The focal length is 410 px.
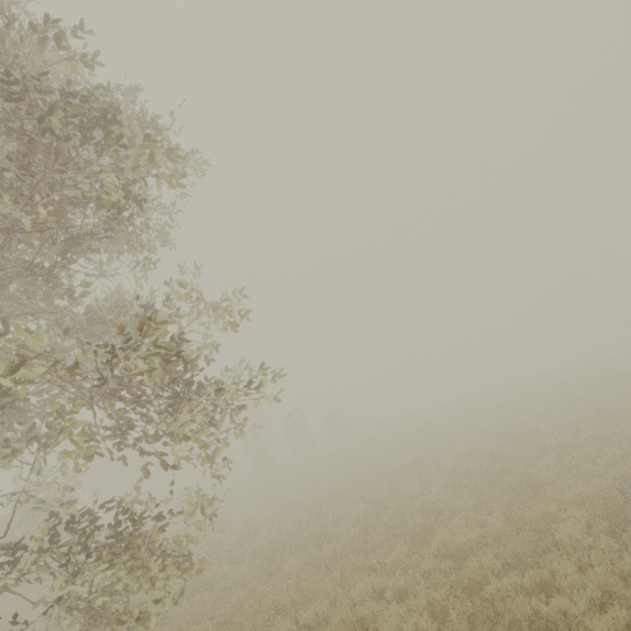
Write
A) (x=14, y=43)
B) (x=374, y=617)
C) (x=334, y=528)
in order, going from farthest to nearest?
1. (x=334, y=528)
2. (x=374, y=617)
3. (x=14, y=43)

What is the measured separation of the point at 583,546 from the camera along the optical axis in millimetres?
7122

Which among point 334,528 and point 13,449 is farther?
point 334,528

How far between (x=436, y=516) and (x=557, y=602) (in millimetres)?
4960

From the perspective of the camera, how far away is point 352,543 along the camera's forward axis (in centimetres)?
981

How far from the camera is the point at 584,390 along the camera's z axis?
895 inches

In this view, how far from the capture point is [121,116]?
8576mm

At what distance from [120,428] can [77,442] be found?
4.59 feet

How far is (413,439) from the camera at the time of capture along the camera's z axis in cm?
2489

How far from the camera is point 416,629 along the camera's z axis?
6.05 meters

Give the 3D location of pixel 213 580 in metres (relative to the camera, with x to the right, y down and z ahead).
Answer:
(-2.55, 6.69, 11.01)

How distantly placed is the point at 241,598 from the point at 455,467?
871cm

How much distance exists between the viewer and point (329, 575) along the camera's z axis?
923cm

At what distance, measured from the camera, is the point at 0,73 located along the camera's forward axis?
4227mm

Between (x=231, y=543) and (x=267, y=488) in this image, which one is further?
(x=267, y=488)

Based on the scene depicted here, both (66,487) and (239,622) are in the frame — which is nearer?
(66,487)

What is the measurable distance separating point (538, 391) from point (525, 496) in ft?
68.4

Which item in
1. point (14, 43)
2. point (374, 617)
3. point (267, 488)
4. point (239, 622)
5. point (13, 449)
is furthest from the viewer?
point (267, 488)

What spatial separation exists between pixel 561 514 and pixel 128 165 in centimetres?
961

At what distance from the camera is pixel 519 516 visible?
860 cm

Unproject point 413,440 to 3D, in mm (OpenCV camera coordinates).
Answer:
(5968, 7409, 24885)
